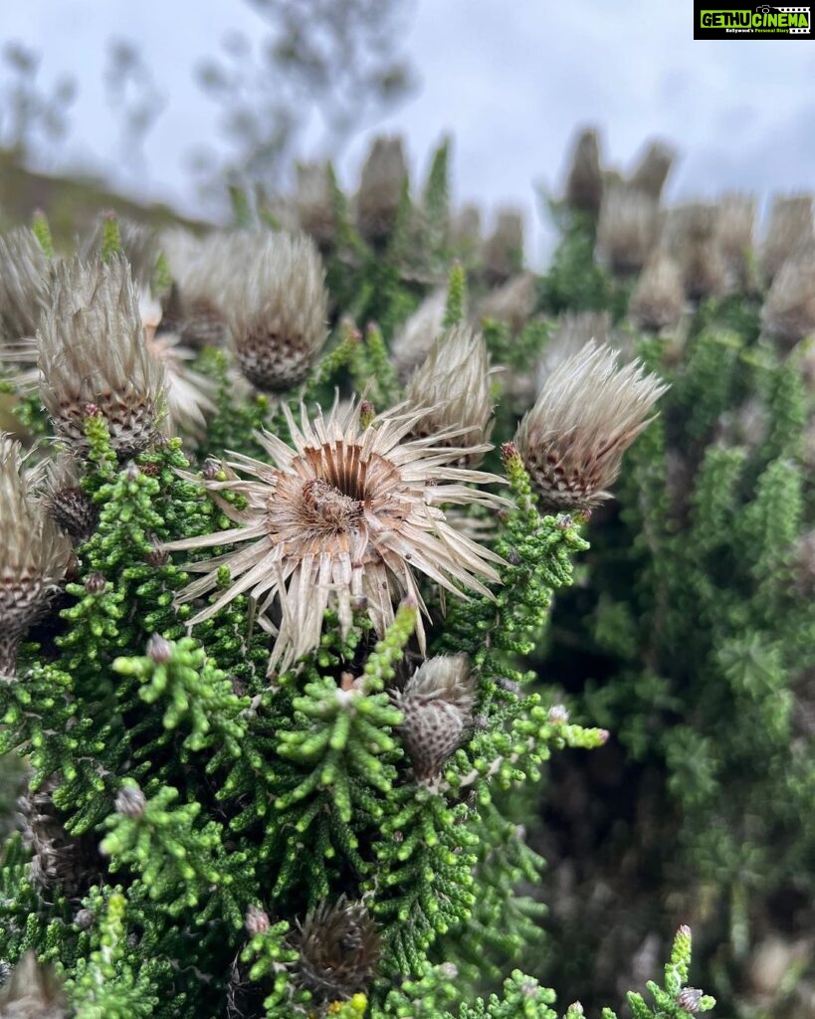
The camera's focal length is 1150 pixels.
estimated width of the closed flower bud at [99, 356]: 13 millimeters
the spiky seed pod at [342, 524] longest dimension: 42 millimeters
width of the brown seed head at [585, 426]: 13 millimeters
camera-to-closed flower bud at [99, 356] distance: 136 millimeters
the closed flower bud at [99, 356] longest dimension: 24 millimeters
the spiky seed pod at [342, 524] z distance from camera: 142 millimeters
